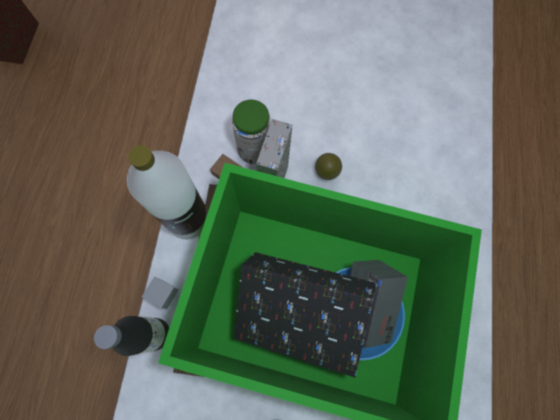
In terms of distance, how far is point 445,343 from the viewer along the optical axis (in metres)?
0.59

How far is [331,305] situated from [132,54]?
1.67 m

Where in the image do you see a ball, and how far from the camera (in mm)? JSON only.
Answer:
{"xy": [328, 166], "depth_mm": 797}

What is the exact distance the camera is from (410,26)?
964 mm

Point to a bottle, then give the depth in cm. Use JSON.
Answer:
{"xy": [133, 335], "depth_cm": 58.7}

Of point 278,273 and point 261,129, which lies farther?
point 261,129

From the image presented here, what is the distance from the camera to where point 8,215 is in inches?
63.16

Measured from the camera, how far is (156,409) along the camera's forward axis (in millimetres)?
716

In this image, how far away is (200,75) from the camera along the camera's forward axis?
2.994ft

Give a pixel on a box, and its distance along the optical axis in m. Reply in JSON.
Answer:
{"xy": [304, 311], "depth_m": 0.633}

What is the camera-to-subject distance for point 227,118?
2.898ft

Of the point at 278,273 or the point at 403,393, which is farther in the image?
the point at 403,393

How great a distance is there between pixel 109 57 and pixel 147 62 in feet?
0.57

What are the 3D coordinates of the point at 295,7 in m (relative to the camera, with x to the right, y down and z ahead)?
(0.037, -0.493, 0.973)

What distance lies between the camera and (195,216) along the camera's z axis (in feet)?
2.33

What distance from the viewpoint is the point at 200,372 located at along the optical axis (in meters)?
0.53

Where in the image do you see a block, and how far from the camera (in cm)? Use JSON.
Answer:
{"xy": [160, 293], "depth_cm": 73.2}

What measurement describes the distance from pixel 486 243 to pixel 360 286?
35.4 cm

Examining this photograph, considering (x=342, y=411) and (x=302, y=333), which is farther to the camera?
(x=302, y=333)

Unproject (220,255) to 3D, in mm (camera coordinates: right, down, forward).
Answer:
(-107, 81, 715)

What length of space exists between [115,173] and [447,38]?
1.32 m
